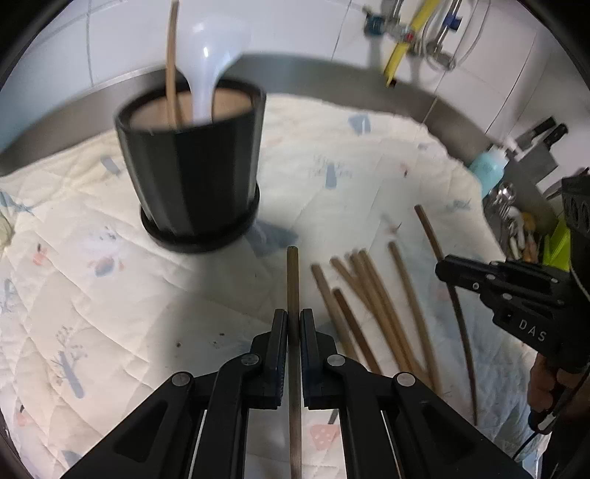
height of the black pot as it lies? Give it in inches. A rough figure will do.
roughly 4 inches
